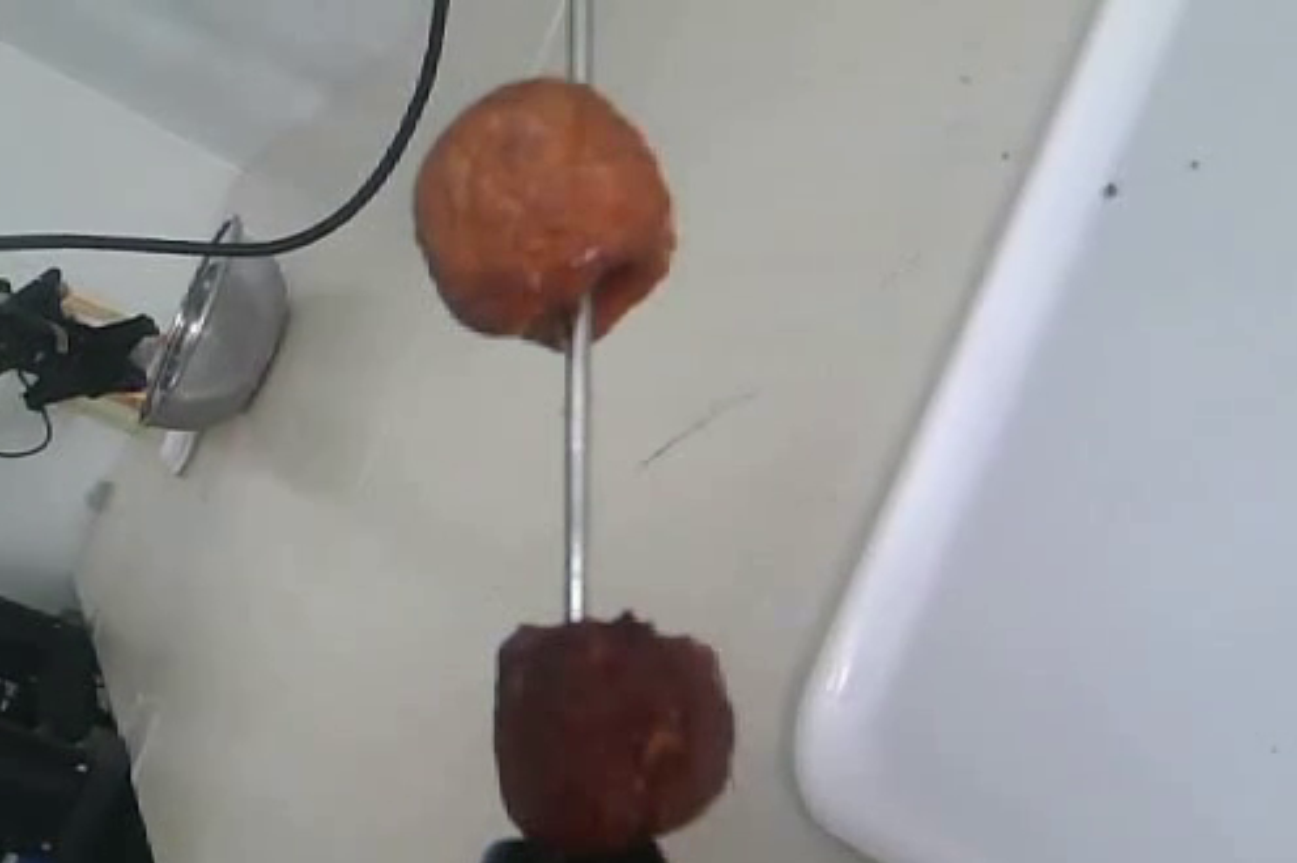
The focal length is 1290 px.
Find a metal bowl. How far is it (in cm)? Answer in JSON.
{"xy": [226, 338], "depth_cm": 123.4}
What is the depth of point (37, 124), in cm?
203.2
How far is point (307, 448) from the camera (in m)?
0.986
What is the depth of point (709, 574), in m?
0.408
